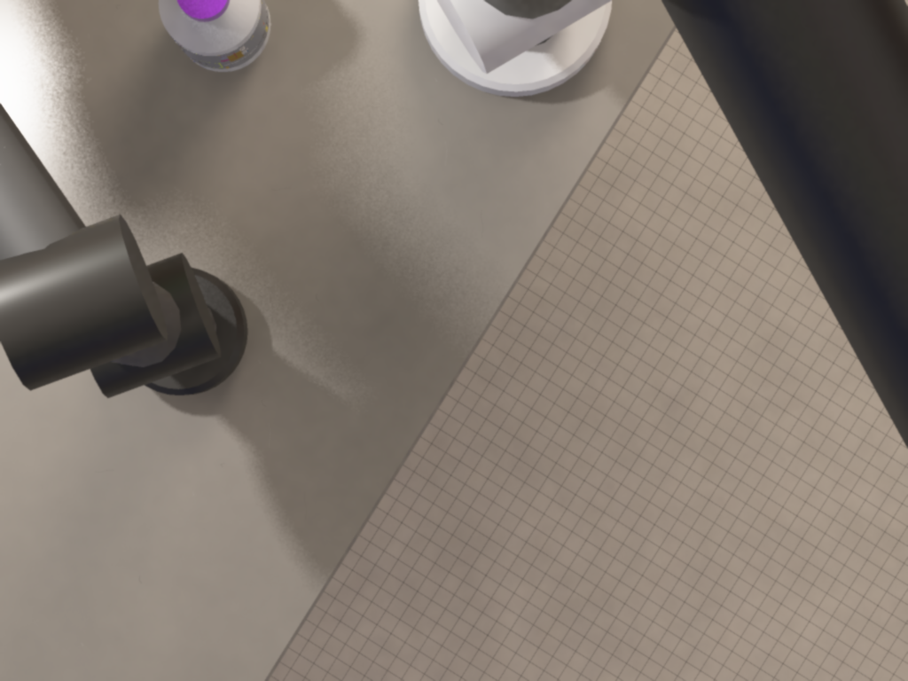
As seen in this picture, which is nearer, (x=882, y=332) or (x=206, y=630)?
(x=882, y=332)

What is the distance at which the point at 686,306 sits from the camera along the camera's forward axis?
2.204 meters

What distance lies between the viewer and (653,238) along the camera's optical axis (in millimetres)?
2205

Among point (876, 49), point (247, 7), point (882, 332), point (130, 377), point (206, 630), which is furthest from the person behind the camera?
point (206, 630)

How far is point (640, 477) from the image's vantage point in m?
2.202

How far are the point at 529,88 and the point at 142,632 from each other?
413mm

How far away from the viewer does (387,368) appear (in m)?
1.504

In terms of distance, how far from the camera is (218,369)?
1469 millimetres

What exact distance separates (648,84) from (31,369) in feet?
4.020

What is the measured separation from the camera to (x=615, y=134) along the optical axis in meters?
2.206

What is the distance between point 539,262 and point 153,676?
2.630 ft

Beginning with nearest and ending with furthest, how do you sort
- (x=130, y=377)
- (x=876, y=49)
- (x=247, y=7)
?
(x=876, y=49) → (x=130, y=377) → (x=247, y=7)

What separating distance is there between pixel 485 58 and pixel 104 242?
0.340 meters

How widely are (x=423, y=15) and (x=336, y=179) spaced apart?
11.6cm

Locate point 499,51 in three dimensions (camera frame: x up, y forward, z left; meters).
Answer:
(0.159, 1.332, -0.025)

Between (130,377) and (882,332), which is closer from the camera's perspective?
(882,332)

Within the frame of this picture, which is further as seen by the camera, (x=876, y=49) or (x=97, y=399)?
(x=97, y=399)

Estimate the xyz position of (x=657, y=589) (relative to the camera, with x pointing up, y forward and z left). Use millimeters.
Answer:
(-226, 2200, -185)

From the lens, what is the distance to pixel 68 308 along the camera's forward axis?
1.053 metres

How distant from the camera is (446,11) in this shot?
4.505 ft

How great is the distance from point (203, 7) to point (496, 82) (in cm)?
19.5

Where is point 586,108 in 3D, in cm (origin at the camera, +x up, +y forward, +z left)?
(14.4, 150.6, -8.3)

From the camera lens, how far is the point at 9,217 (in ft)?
3.529
